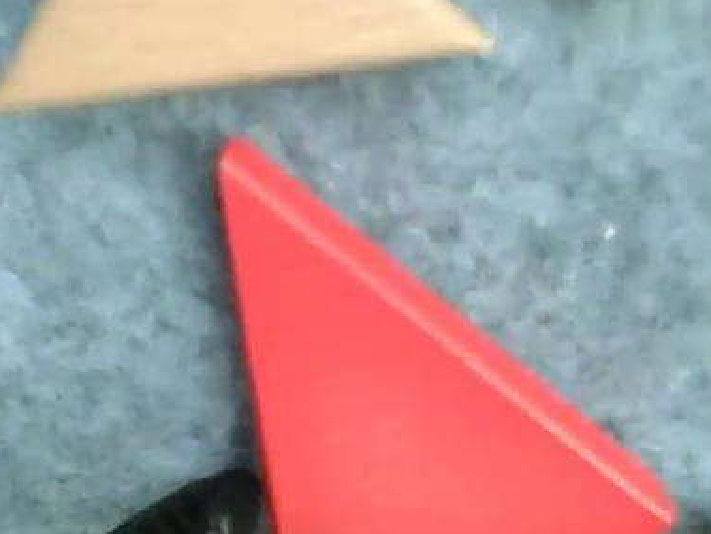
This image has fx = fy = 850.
The estimated depth of the surface at (392, 414) from the camera is 9.5 cm.
The depth at the surface at (31, 87) is 7.8 cm.
Measured point to point, the red wooden triangle near (414, 480) and the surface at (595, 211) are 3.7 cm apart.
